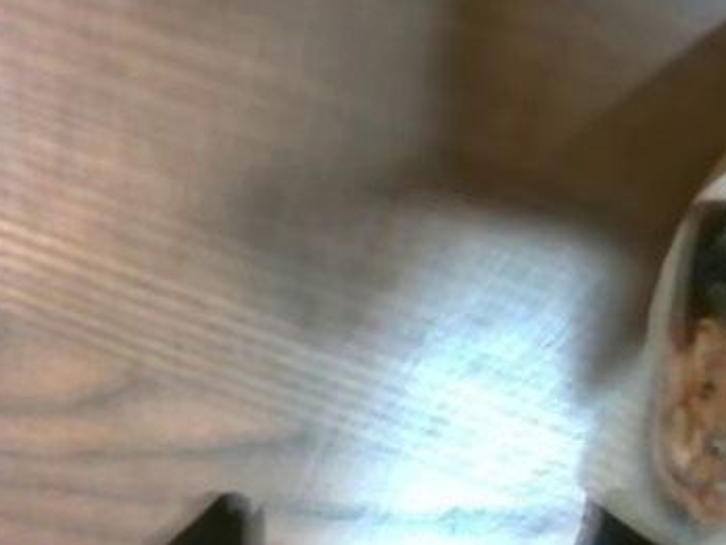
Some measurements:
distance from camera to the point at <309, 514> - 5 inches
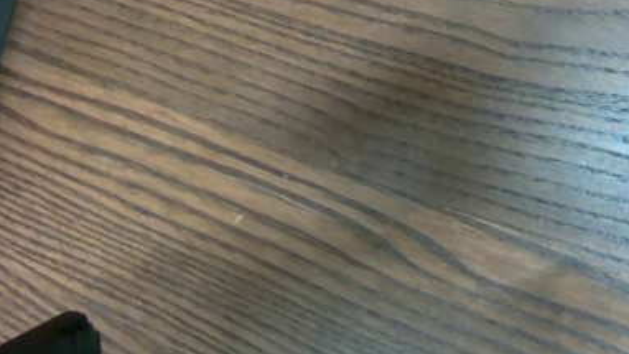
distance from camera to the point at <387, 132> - 6 inches
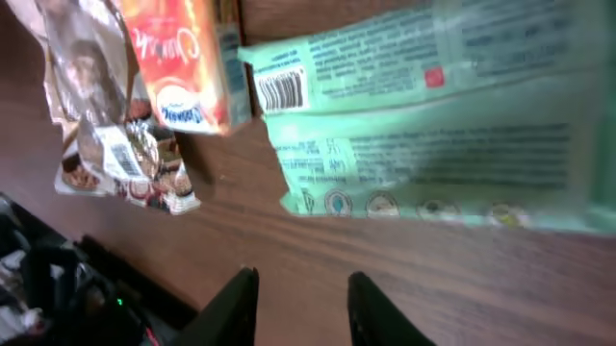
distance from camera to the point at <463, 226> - 5 inches
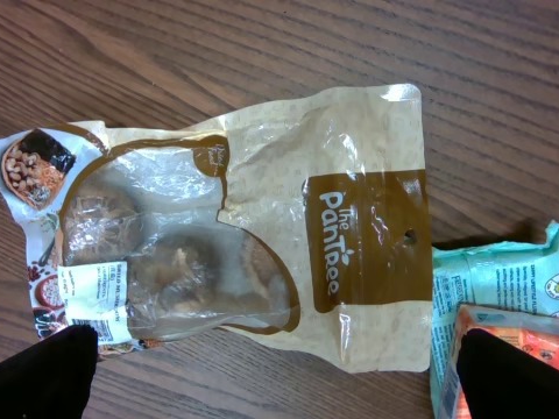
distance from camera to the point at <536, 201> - 8 inches
